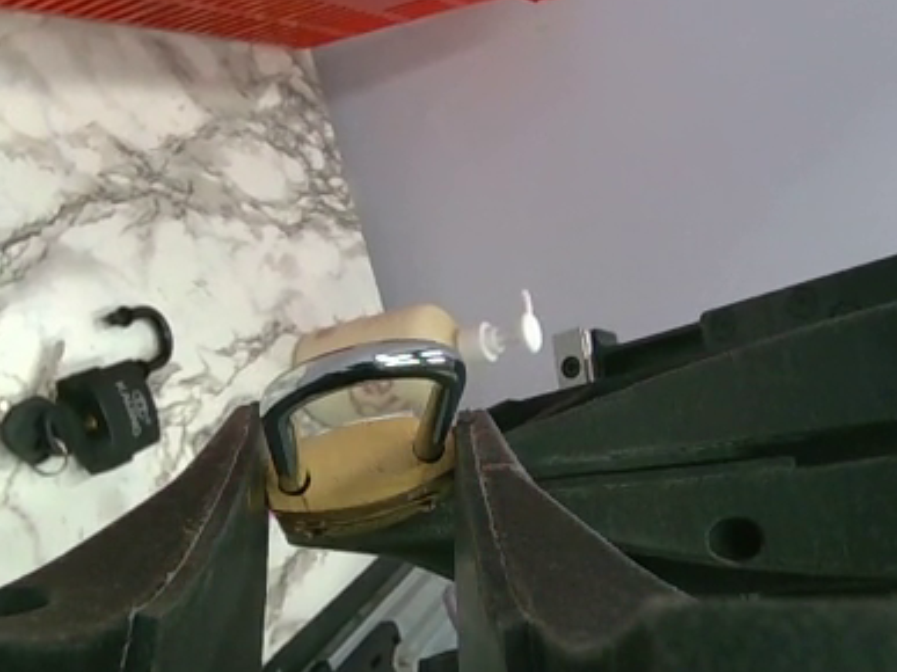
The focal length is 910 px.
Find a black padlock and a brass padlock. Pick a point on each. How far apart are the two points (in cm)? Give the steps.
Black padlock: at (107, 422), depth ~ 49.4 cm
Brass padlock: at (376, 471), depth ~ 15.2 cm
Offset in the image plane ~ 16.1 cm
Depth offset = 49.4 - 15.2 = 34.2 cm
Distance = sqrt(offset in the image plane**2 + depth offset**2) = sqrt(16.1**2 + 34.2**2) = 37.8 cm
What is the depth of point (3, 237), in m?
0.496
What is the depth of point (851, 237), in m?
0.718
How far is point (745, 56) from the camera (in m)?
0.727
